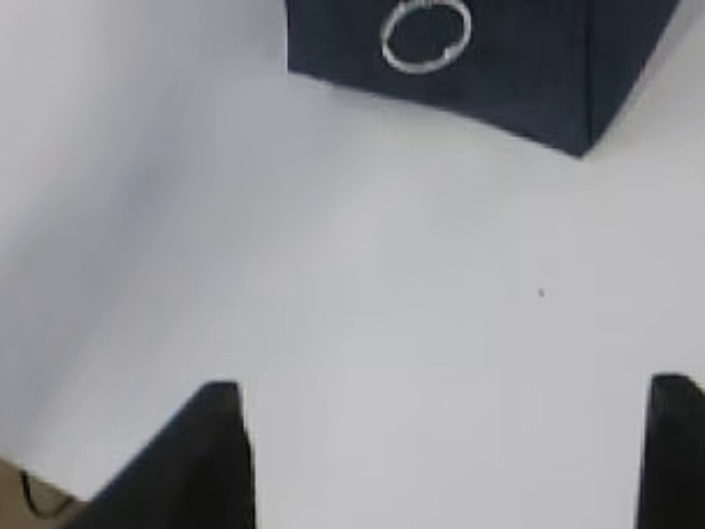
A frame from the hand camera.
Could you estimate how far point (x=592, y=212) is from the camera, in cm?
It's roughly 40.3 cm from the lens.
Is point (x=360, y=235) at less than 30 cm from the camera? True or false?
False.
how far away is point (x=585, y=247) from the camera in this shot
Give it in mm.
Depth: 398 mm.
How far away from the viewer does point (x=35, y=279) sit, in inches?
About 17.8 in from the camera.
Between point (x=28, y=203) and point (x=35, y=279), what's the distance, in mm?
It comes to 34 mm.
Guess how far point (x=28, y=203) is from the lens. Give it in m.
The camera is 0.465 m from point (x=28, y=203).
